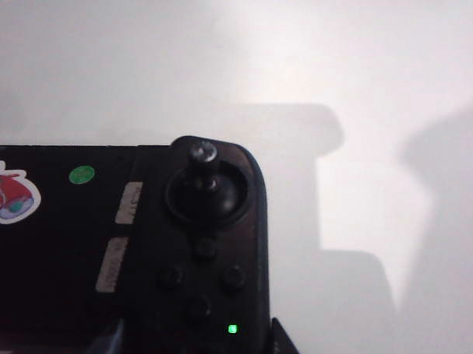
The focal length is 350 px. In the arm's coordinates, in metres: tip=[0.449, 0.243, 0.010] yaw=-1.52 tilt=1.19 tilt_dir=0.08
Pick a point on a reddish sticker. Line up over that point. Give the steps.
Reddish sticker: at (6, 198)
Where the gripper would land: (195, 323)
Error right in the image ≈ -0.080 m
Error up in the image ≈ 0.050 m
Image right, in the arm's axes = (cos(yaw), sin(yaw)) = (cos(-1.52), sin(-1.52)) = (0.051, -0.999)
Image up, in the arm's axes = (-sin(yaw), cos(yaw)) = (0.999, 0.051)
Move = error right * image right + error up * image up = -0.080 * (0.051, -0.999) + 0.050 * (0.999, 0.051) = (0.046, 0.082) m
New position = tip + move = (0.449, 0.243) + (0.046, 0.082) = (0.495, 0.325) m
Distance to move = sqrt(0.046^2 + 0.082^2) = 0.094 m
Lined up to begin with (within 0.02 m)? 0.094 >= 0.02, so no
